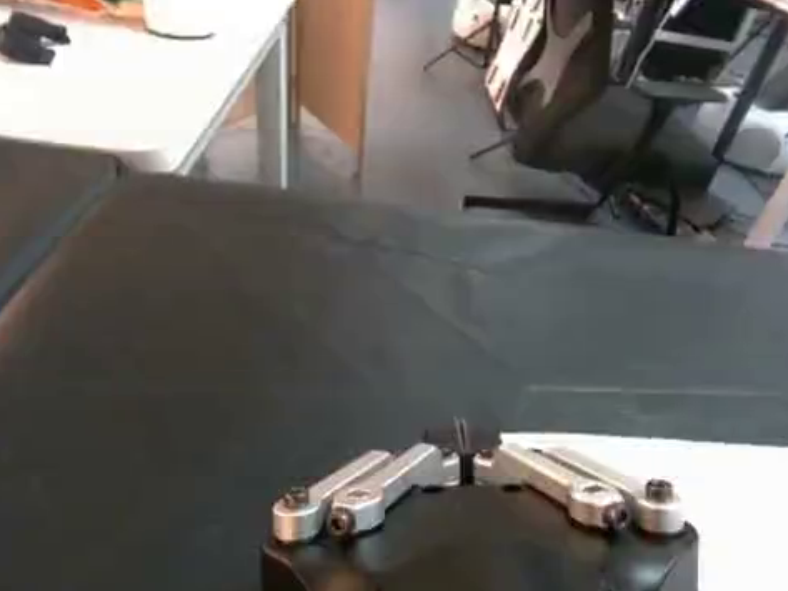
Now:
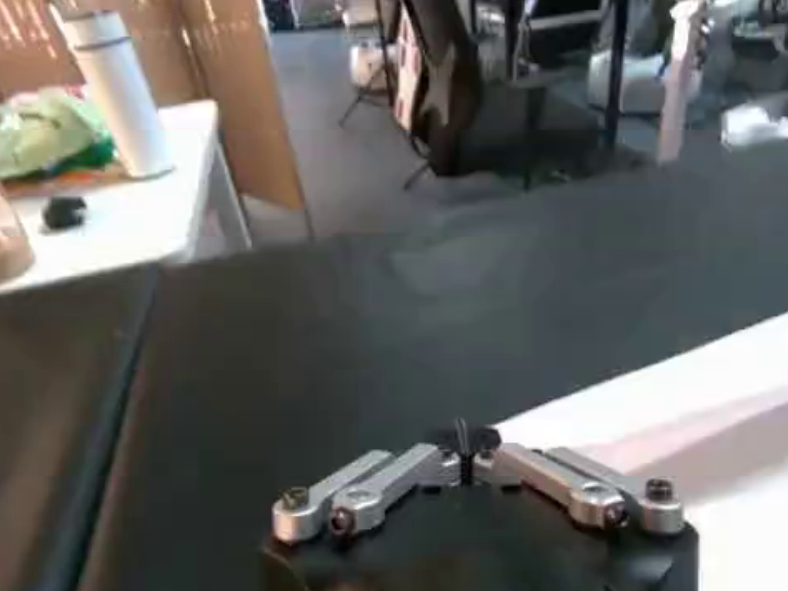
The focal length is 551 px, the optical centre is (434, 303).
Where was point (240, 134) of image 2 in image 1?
[316, 33]
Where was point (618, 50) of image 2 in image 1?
[752, 90]
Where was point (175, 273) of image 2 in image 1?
[138, 179]
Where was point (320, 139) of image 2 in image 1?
[400, 76]
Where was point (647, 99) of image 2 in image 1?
[752, 153]
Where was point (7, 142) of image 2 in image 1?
out of view
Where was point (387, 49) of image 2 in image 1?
[500, 6]
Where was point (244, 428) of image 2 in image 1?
[99, 566]
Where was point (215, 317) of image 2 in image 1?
[161, 284]
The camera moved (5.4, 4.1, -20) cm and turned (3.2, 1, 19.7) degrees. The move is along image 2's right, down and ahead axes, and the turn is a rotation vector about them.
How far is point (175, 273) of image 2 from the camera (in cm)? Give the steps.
In image 1: (138, 179)
Lens distortion: small
With the camera's turn undone = (138, 179) rotated by (-3.2, -1, -19.7) degrees = (108, 318)
Disparity in x = 108 − 175 = -67 px
Pixels from centre = 108 − 434 = -326 px
Depth = (focal length × move right − pixels from centre × move ahead) / disparity = (551 × 5.4 − (-326) × (-20)) / (-67) = (2975.4 − 6520) / (-67) = -3544.6 / (-67) = 52.9 cm
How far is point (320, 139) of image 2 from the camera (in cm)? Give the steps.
In image 1: (400, 76)
Lens distortion: small
With the camera's turn undone = (400, 76) rotated by (-3.2, -1, -19.7) degrees = (323, 136)
Disparity in x = 323 − 320 = 3 px, too small to triangulate
Depth by eye ≈ 313.1 cm
